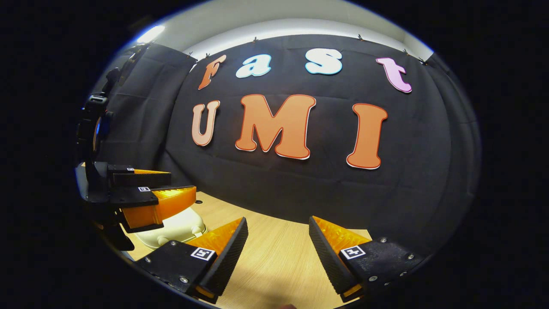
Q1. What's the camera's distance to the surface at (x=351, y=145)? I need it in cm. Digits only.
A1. 46.2

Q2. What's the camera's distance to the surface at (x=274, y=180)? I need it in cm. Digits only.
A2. 60.0

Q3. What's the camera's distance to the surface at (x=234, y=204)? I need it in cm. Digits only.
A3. 72.4

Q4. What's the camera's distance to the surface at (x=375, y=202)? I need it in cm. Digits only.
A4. 44.9

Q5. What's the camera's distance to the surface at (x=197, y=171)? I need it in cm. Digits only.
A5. 78.9

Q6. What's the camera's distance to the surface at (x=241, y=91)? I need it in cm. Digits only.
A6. 61.0

